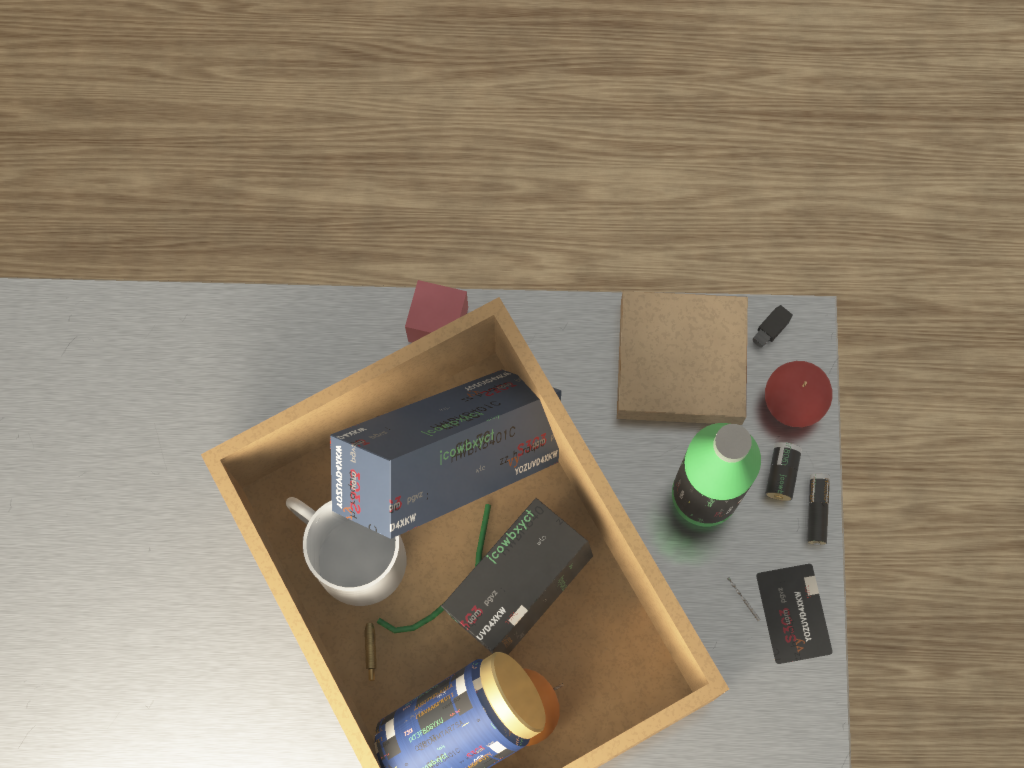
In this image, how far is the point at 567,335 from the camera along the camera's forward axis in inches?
60.83

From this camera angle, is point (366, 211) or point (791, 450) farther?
point (366, 211)

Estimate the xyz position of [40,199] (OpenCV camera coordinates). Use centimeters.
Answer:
(-72.5, -28.4, 243.4)

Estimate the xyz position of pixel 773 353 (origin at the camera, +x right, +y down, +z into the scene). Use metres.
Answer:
(0.254, -0.030, 1.539)

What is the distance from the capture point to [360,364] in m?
1.538

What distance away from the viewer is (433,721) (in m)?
1.316

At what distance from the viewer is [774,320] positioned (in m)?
1.535

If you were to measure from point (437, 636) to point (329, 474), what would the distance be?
18.6 cm

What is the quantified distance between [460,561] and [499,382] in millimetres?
173

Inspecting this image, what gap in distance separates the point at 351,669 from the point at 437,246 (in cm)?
106.5

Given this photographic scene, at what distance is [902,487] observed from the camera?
230.2 centimetres

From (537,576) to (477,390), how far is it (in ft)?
0.581

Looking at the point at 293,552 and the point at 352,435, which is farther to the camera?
the point at 293,552

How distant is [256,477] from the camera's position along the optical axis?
1495 millimetres

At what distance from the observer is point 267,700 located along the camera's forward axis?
4.758 ft

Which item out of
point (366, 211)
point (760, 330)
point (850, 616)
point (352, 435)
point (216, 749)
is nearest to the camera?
point (352, 435)

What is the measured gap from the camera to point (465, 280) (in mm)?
2394

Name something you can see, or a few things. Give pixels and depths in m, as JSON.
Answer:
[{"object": "battery", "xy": [818, 508], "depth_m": 1.478}]
